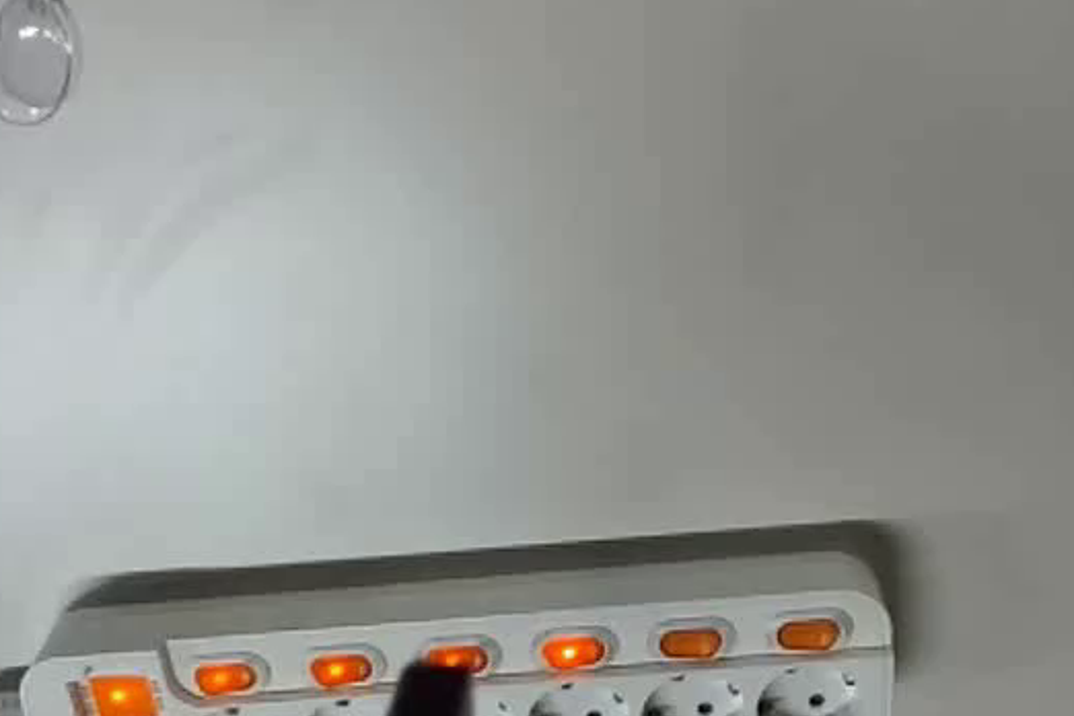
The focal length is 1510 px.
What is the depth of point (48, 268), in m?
0.506
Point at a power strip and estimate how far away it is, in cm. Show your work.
Pixel: (513, 601)
Endpoints: (17, 710), (903, 636)
Span in the image = sqrt((903 - 17)**2 + (710 - 636)**2) = 889 px
True span ~ 32.0 cm
Distance = focal length * true span / span in the image = 1510 * 32.0 / 889 = 54.4 cm
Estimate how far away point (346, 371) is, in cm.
52.6
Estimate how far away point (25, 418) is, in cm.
53.3
